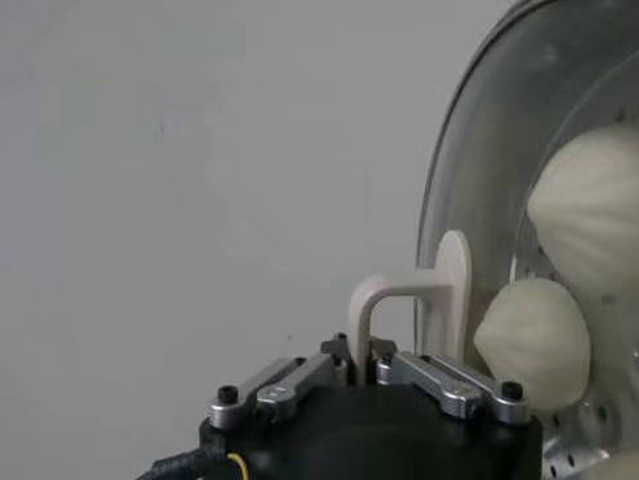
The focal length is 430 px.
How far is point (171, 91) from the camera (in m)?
0.454
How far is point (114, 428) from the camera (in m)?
0.481
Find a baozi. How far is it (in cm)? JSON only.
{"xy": [621, 197], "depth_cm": 16.4}
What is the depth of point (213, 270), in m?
0.472
